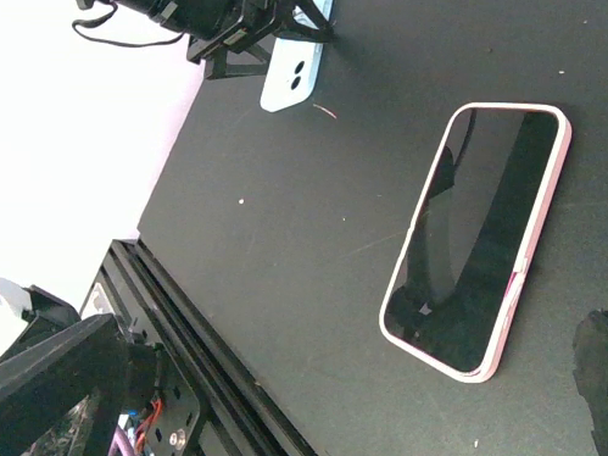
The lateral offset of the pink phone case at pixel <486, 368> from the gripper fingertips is 69 mm to the right.
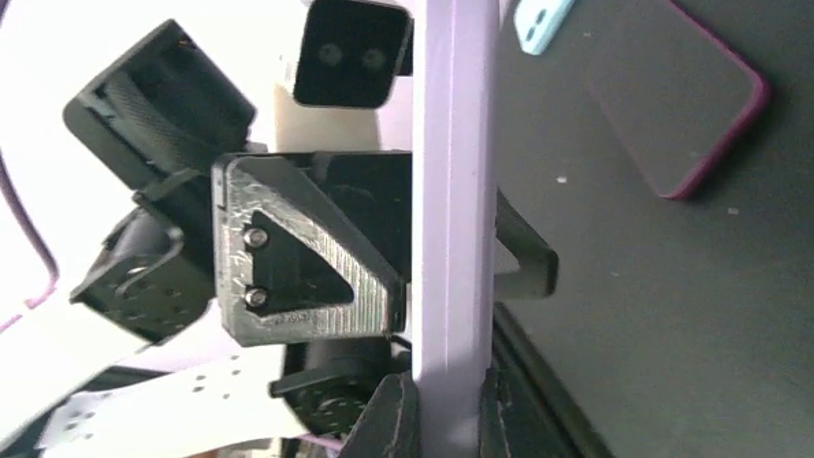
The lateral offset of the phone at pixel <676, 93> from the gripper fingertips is 122 mm to the right.
